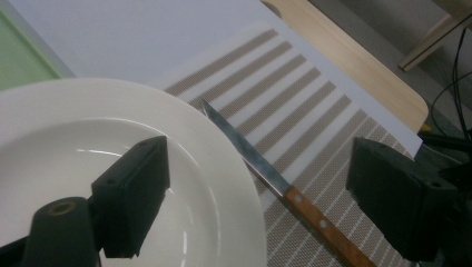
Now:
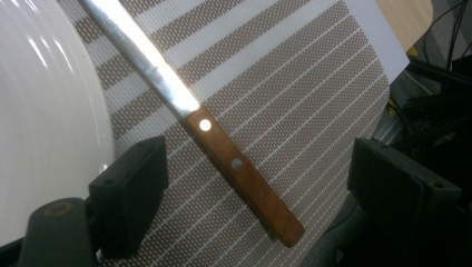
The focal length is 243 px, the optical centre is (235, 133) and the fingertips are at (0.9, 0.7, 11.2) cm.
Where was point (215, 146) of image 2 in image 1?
[306, 212]
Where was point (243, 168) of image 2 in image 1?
[328, 226]
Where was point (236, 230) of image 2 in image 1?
out of view
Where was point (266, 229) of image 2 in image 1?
out of view
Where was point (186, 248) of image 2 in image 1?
out of view
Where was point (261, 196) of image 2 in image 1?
[345, 247]
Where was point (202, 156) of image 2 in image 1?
[296, 221]
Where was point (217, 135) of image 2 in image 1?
[306, 204]
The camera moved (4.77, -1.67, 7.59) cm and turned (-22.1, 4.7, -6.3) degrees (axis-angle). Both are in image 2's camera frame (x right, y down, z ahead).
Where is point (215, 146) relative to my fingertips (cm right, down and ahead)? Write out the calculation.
Match in image 1: (306, 212)
Lens distortion: small
Without the rotation = (306, 212) rotated by (22.1, -4.7, 6.3) degrees = (278, 121)
Shift in x = 278 - 215 = 63 px
Pixels from centre = 278 - 235 = 43 px
Depth = (focal length · move right - pixels from centre · move ahead) / shift = (243 · 4.77 - 43 · 7.59) / 63 = (1159.11 - 326.37) / 63 = 832.74 / 63 = 13.2 cm
Right of the camera = (x - centre x) · depth / focal length = (215 - 235) · 13.2 / 243 = -1.1 cm
Down from the camera = (y - centre y) · depth / focal length = (146 - 133) · 13.2 / 243 = 0.7 cm
Offset = (right, down, depth) - fingertips = (-1.1, 0.7, 13.2) - (0.9, 0.7, 11.2) = (-2.0, 0.0, 2.0) cm
Between the fingers? no
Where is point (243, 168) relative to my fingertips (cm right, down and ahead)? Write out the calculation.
Match in image 1: (328, 226)
Lens distortion: small
Without the rotation = (328, 226) rotated by (22.1, -4.7, 6.3) degrees = (295, 135)
Shift in x = 295 - 243 = 52 px
Pixels from centre = 295 - 235 = 60 px
Depth = (focal length · move right - pixels from centre · move ahead) / shift = (243 · 4.77 - 60 · 7.59) / 52 = (1159.11 - 455.4) / 52 = 703.71 / 52 = 13.5 cm
Right of the camera = (x - centre x) · depth / focal length = (243 - 235) · 13.5 / 243 = 0.4 cm
Down from the camera = (y - centre y) · depth / focal length = (168 - 133) · 13.5 / 243 = 1.9 cm
Offset = (right, down, depth) - fingertips = (0.4, 1.9, 13.5) - (0.9, 0.7, 11.2) = (-0.5, 1.2, 2.3) cm
Between the fingers? no
